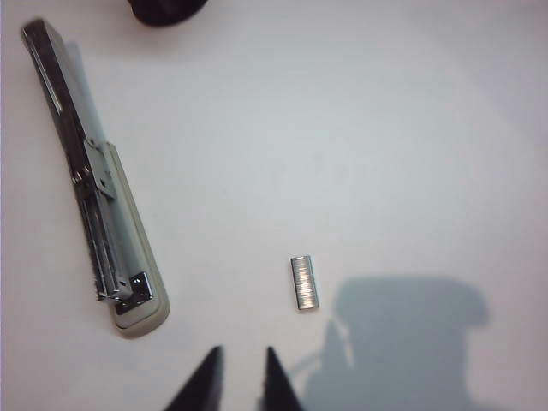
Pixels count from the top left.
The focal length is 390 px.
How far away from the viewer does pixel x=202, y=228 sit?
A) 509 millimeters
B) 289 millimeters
B
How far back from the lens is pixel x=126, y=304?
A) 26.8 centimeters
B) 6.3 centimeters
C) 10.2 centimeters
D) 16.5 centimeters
A
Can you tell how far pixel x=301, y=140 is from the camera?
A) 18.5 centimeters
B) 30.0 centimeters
B
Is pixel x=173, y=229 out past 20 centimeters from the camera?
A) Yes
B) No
A
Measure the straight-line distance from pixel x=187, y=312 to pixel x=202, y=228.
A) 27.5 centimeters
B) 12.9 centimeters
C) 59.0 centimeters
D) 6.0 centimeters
D
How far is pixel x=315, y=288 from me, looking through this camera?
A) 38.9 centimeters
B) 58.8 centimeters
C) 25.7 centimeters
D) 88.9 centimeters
C
